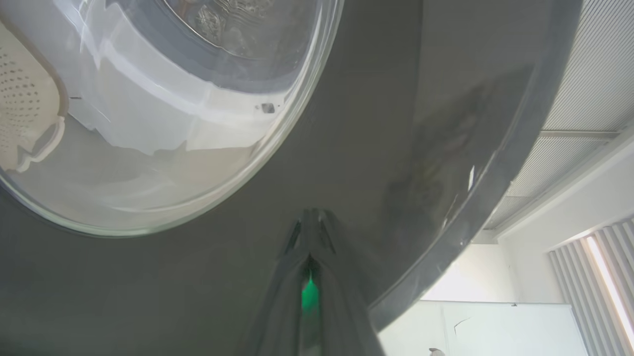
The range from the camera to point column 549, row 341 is 106 cm.
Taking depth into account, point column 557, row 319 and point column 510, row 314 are 22 cm apart.
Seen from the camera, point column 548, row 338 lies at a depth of 106 cm.
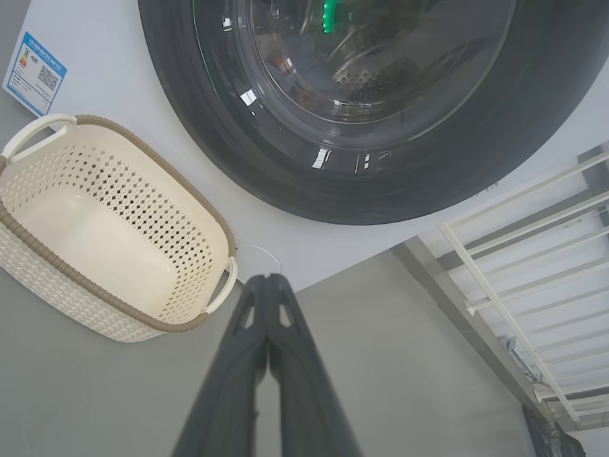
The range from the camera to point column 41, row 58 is 40 cm.
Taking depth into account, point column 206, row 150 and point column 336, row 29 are 21 cm apart.
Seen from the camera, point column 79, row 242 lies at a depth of 45 cm.
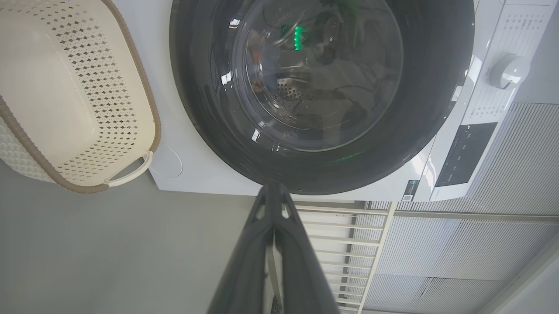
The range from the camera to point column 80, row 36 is 36 cm.
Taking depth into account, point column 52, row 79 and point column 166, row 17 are 23 cm apart.
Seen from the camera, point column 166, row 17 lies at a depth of 35 cm.
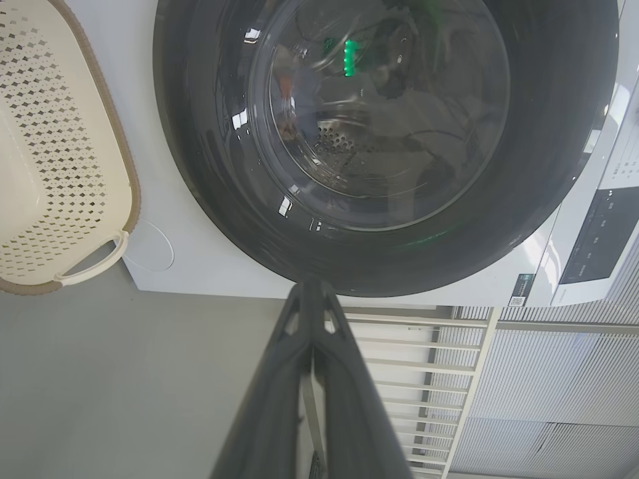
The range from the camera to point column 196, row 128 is 37 cm.
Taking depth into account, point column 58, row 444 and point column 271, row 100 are 56 cm apart.
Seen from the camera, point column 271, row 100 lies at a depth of 40 cm.
